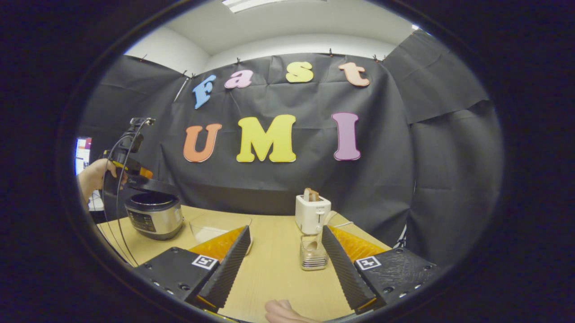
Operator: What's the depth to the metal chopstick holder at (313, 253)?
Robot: 13.7 inches
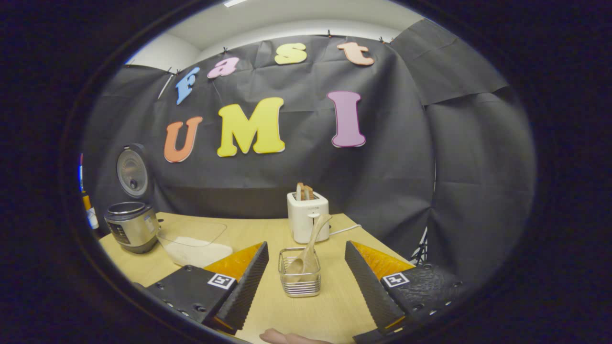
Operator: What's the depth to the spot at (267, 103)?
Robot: 25.5 inches
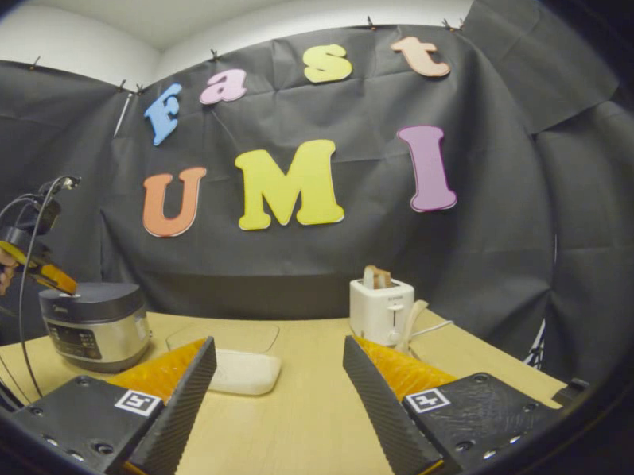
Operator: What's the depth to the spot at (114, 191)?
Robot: 35.9 inches
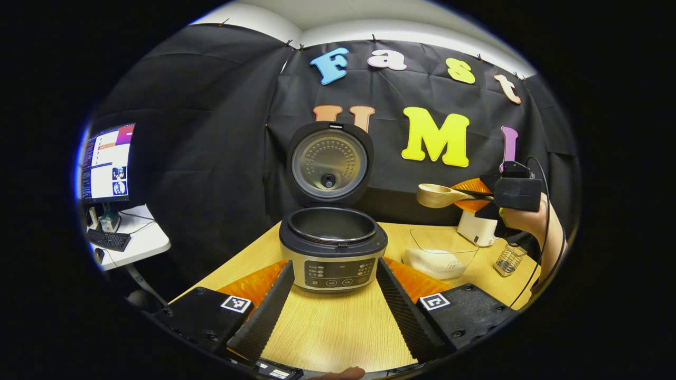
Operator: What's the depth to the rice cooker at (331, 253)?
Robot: 9.0 inches
